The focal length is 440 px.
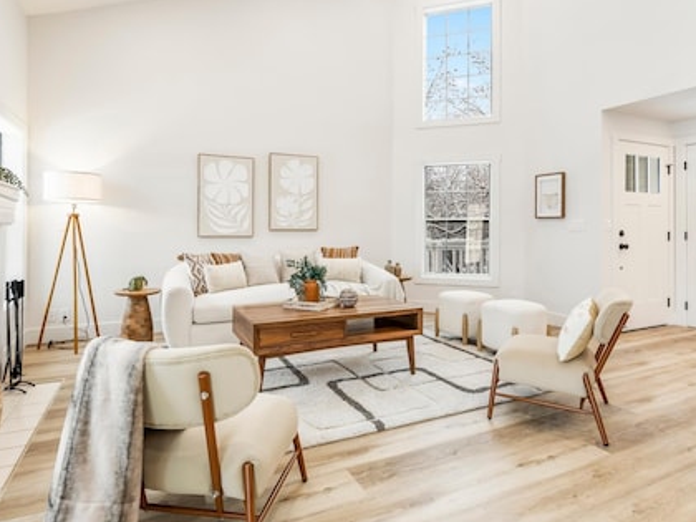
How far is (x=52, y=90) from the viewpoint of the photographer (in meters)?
4.20

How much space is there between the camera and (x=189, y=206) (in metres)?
4.78

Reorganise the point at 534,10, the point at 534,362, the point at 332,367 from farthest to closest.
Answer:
the point at 534,10
the point at 332,367
the point at 534,362

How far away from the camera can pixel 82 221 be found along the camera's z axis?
14.4 feet

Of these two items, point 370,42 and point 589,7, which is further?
point 370,42

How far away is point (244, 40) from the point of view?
16.2ft

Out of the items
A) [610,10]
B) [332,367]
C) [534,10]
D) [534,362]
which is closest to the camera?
[534,362]

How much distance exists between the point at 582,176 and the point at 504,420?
3057 millimetres

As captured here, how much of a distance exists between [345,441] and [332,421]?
0.68 ft

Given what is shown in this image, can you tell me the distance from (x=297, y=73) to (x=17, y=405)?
13.9 ft

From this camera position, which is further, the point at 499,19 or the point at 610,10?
the point at 499,19

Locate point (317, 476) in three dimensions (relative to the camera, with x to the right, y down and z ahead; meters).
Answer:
(-0.14, 0.95, 2.00)

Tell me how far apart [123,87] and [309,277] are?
2.93 m

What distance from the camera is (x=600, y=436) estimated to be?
2.33 m

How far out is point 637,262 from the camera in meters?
4.67

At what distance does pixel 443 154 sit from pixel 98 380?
490 cm

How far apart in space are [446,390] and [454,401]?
0.62 ft

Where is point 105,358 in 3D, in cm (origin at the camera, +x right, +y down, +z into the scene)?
(-71, 28, 131)

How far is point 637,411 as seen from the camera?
2.69 metres

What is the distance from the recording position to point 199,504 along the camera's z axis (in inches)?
72.2

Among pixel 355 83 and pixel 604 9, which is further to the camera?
pixel 355 83

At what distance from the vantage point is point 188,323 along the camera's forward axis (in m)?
3.64

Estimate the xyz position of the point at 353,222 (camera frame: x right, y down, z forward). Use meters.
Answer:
(0.07, -0.49, 5.55)
